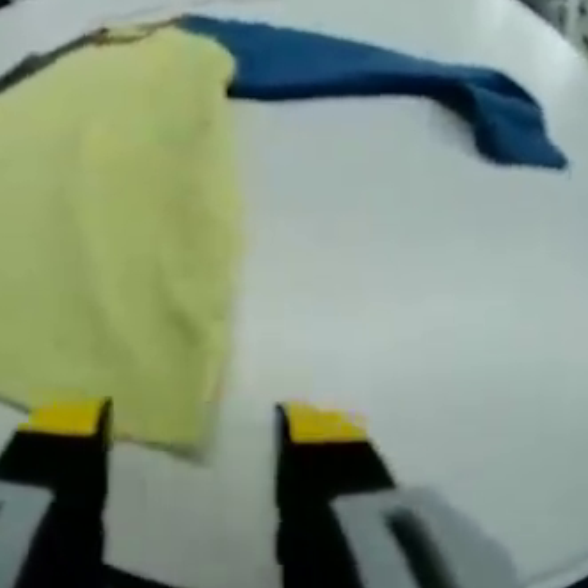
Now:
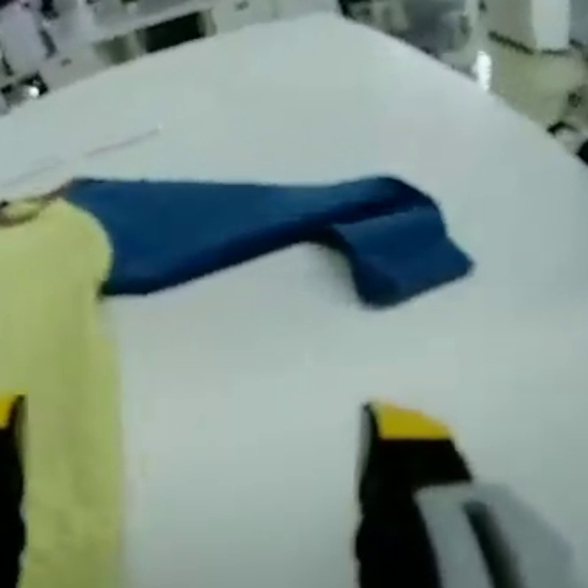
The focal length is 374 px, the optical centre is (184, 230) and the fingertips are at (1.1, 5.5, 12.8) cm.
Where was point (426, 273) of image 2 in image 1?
[532, 154]
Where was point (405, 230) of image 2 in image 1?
[517, 113]
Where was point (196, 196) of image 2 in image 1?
[320, 41]
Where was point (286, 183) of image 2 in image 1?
[406, 53]
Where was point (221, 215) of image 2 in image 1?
[347, 58]
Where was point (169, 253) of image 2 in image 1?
[296, 75]
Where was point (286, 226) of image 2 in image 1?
[412, 78]
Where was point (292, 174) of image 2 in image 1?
[410, 50]
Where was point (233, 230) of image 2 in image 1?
[362, 69]
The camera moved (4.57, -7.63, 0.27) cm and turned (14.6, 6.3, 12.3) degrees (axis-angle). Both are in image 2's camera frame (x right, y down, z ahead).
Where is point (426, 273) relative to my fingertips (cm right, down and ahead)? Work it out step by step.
Same point in image 1: (532, 154)
Lens distortion: too large to triangulate
Estimated depth ≈ 19.0 cm
Right of the camera ≈ 14.6 cm
Down from the camera ≈ 2.6 cm
From the fingertips = (right, down, depth) - fingertips = (14.6, 2.6, 19.0) - (1.1, 5.5, 12.8) = (13.5, -2.9, 6.2) cm
Between the fingers? no
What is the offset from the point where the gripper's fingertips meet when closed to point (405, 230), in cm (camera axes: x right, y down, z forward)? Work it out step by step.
Same point in image 1: (517, 113)
Lens distortion: too large to triangulate
Estimated depth ≈ 21.2 cm
Right of the camera ≈ 14.3 cm
Down from the camera ≈ 0.0 cm
From the fingertips = (right, down, depth) - fingertips = (14.3, 0.0, 21.2) - (1.1, 5.5, 12.8) = (13.2, -5.5, 8.4) cm
Between the fingers? no
